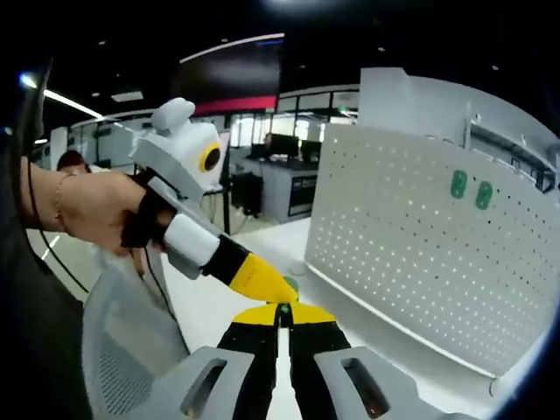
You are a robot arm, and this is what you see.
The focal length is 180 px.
The actual distance between pixel (x=225, y=341) and pixel (x=396, y=243) is close to 33.2 cm.
Pixel (x=225, y=341) appears at a camera distance of 6.1 cm.
The distance from the camera to pixel (x=261, y=326) comes out to 7.6 cm.
The camera is separated from pixel (x=294, y=94) by 397.2 cm.
